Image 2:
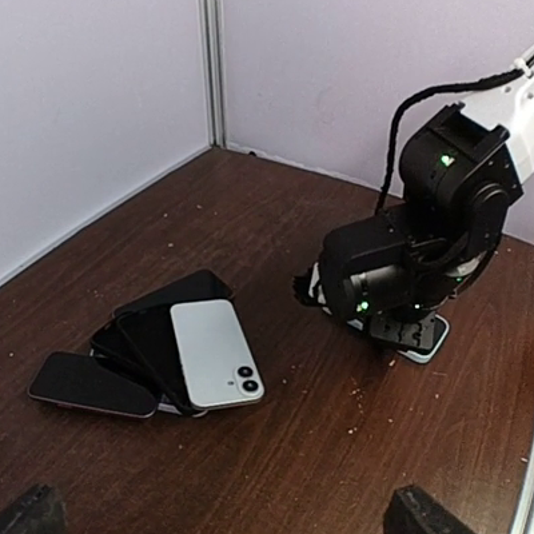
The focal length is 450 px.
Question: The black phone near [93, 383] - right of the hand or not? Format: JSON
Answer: {"answer": false}

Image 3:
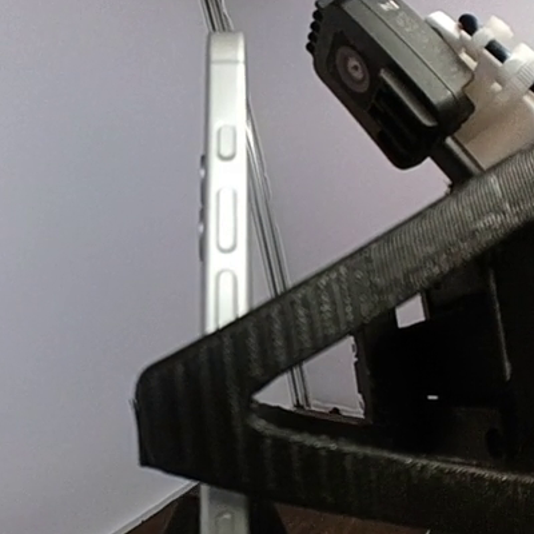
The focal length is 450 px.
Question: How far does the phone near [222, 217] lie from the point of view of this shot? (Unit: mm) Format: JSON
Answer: {"answer_mm": 72}

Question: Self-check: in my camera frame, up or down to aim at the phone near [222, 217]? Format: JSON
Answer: {"answer": "up"}

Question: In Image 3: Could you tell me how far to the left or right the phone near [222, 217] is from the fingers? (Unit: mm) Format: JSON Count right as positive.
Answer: {"right_mm": -1}

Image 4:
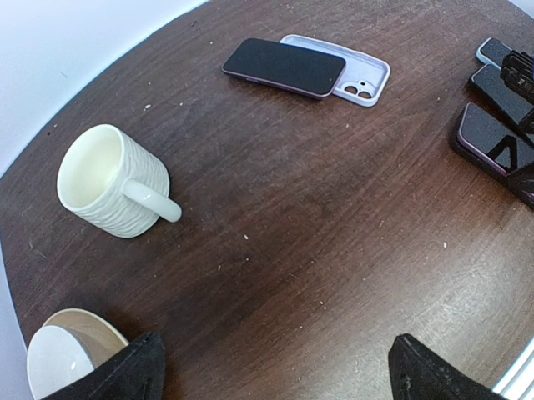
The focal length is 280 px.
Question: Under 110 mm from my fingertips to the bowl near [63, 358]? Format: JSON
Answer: {"answer": false}

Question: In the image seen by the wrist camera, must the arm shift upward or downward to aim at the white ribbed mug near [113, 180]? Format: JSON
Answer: {"answer": "up"}

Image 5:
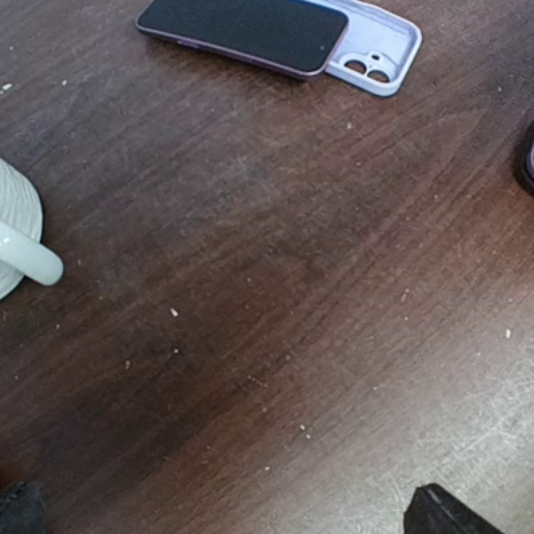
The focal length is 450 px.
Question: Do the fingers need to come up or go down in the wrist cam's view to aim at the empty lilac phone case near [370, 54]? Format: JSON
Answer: {"answer": "up"}

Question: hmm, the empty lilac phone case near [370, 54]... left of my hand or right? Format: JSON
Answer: {"answer": "right"}

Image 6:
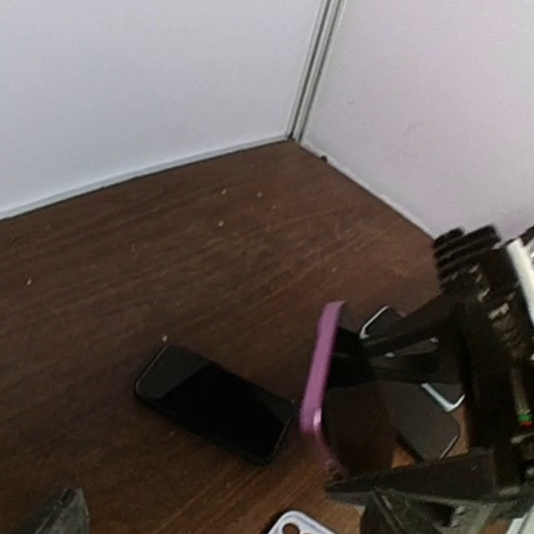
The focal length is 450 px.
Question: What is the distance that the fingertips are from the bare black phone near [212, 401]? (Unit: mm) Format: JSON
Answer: {"answer_mm": 339}

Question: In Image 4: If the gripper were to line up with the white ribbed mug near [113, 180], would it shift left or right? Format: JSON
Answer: {"answer": "left"}

